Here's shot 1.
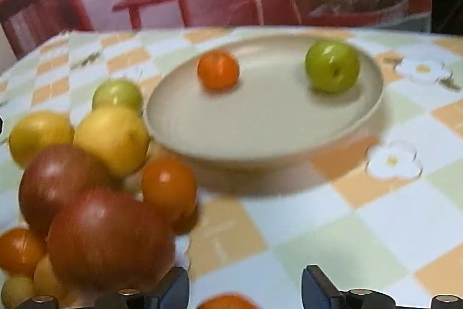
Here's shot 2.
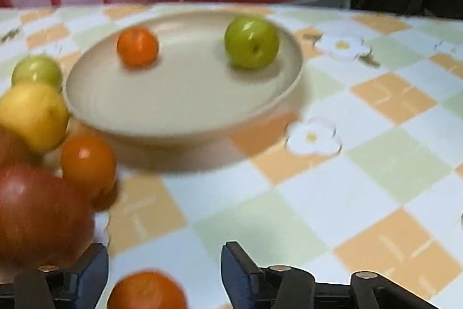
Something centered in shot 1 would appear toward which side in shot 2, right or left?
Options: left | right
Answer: left
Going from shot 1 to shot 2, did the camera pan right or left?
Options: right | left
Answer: right
